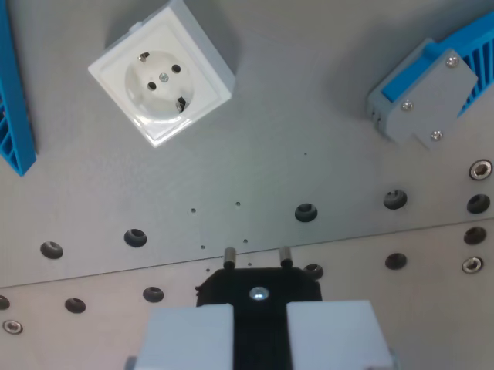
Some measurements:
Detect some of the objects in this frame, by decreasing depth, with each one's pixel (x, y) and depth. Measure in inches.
blue plastic part: [17, 145], 12.3 in
blue plastic part: [474, 42], 11.4 in
white power socket: [165, 74], 11.3 in

